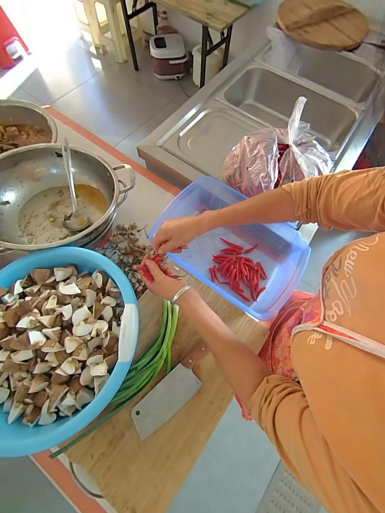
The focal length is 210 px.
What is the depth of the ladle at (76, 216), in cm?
58.7
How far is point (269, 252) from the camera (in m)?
0.537
